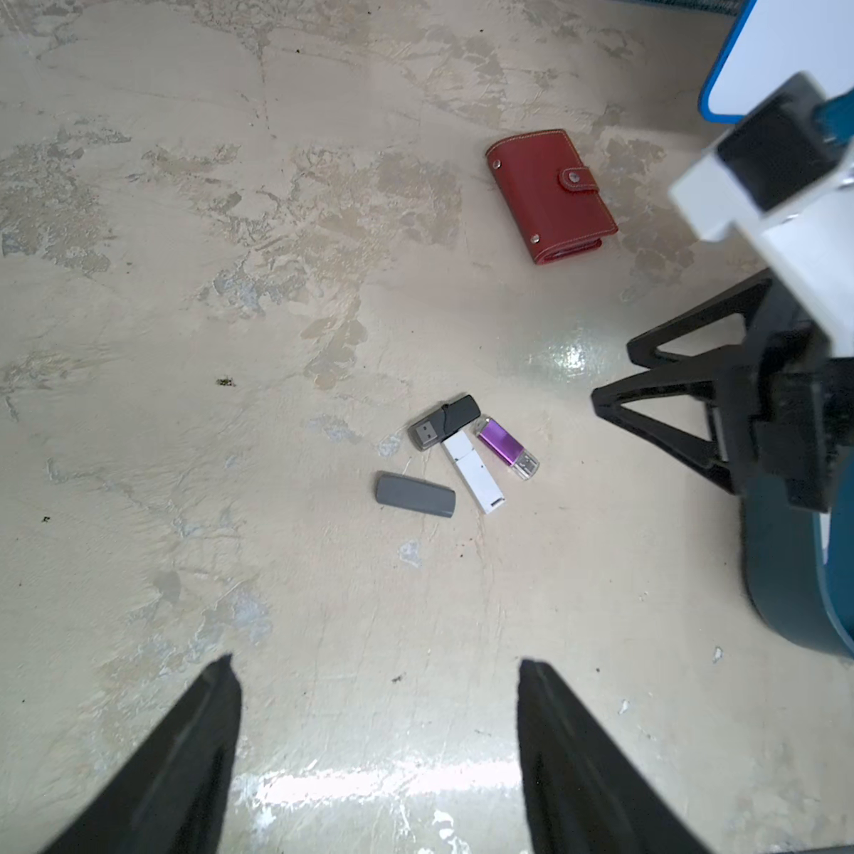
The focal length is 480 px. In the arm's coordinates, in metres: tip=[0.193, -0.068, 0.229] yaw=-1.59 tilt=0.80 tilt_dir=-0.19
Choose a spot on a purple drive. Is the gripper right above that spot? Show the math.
Purple drive: at (492, 434)
Where the gripper would land: (330, 617)
Error right in the picture ~ 0.112 m
Error up in the picture ~ 0.114 m
Picture right, in the arm's axes = (cos(yaw), sin(yaw)) = (cos(-1.59), sin(-1.59)) = (-0.019, -1.000)
Picture up, in the arm's axes = (-sin(yaw), cos(yaw)) = (1.000, -0.019)
Move = error right * picture right + error up * picture up = 0.112 * (-0.019, -1.000) + 0.114 * (1.000, -0.019) = (0.112, -0.114) m
Goal = tip + move = (0.193, -0.068) + (0.112, -0.114) = (0.305, -0.182) m
Length of the move = sqrt(0.112**2 + (-0.114)**2) = 0.160 m
Lined up (within 0.02 m)? 0.160 >= 0.02, so no
